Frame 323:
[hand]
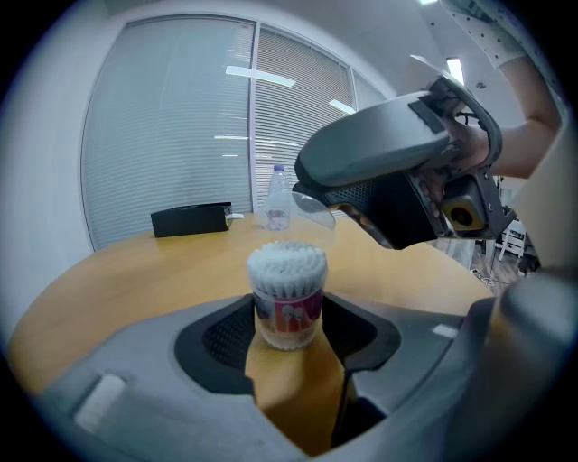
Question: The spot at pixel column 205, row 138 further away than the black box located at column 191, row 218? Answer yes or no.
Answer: Yes.

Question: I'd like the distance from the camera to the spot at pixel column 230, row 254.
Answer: Approximately 0.251 metres.

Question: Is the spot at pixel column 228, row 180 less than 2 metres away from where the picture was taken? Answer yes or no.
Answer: Yes.

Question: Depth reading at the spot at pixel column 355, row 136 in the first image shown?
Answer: Approximately 0.046 metres.

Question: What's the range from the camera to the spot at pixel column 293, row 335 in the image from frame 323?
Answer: Approximately 0.077 metres.

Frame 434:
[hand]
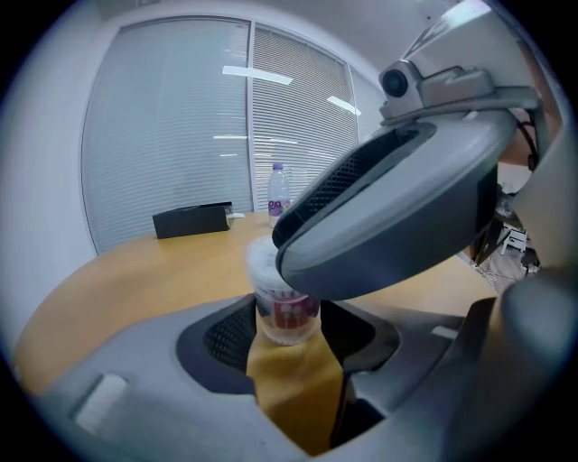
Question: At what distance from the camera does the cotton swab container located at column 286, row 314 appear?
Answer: Approximately 0.060 metres.

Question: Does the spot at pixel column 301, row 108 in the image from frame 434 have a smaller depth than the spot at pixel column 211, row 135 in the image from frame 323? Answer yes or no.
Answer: No.

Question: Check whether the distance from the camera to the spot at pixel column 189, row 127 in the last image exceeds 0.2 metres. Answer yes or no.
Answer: Yes.

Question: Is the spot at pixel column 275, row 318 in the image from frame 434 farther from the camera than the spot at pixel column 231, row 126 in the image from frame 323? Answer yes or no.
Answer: No.

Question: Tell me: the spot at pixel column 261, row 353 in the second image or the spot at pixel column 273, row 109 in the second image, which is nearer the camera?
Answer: The spot at pixel column 261, row 353 in the second image.

